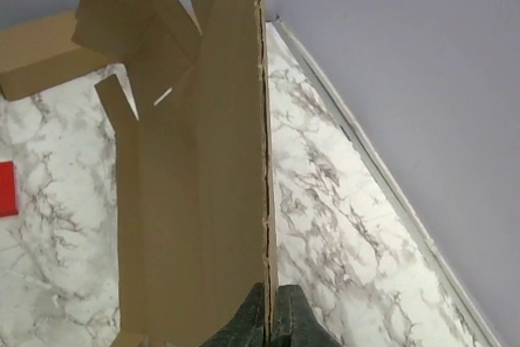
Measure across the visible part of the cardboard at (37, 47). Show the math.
Actual size ≈ 11.1 cm
Edge pixels: (29, 23), (51, 86)
Apparent size = √((51 - 29)² + (86 - 23)²) = 67 px
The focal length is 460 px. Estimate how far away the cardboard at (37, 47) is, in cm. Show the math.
Distance from the camera = focal length × actual size / apparent size = 460 × 11.1 / 67 = 76.2 cm
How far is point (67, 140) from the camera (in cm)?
70.9
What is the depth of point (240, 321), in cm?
10.7
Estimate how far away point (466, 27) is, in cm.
60.7
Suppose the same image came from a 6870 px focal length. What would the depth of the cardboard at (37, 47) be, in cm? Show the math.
Distance from the camera = focal length × actual size / apparent size = 6870 × 11.1 / 67 = 1138.2 cm
